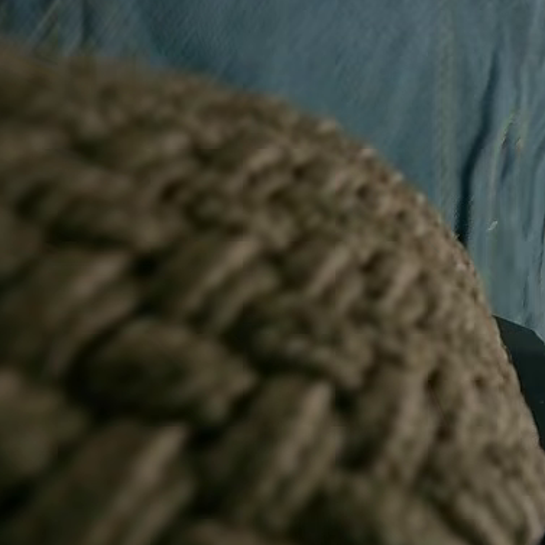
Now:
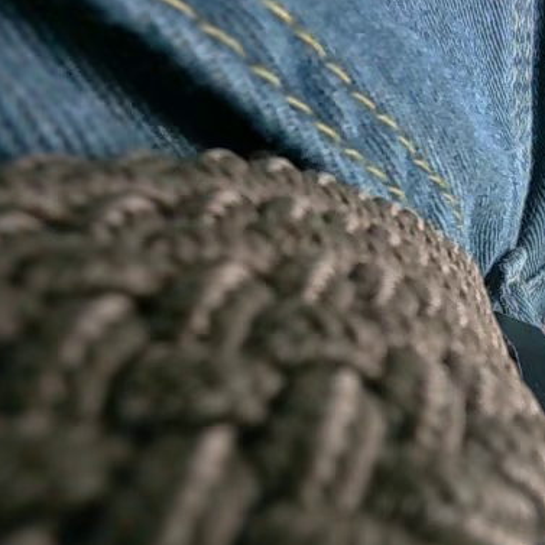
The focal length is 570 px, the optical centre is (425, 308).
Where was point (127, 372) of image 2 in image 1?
on the gripper
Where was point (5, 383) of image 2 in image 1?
on the gripper
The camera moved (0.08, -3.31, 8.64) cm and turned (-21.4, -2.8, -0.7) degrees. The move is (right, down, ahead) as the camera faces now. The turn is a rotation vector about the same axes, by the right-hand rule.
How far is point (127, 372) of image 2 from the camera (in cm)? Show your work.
Same point in image 1: it moves with the camera, so can't triangulate
Estimated depth ≈ 4.5 cm
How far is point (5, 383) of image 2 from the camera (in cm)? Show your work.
Same point in image 1: it moves with the camera, so can't triangulate
Estimated depth ≈ 4.2 cm
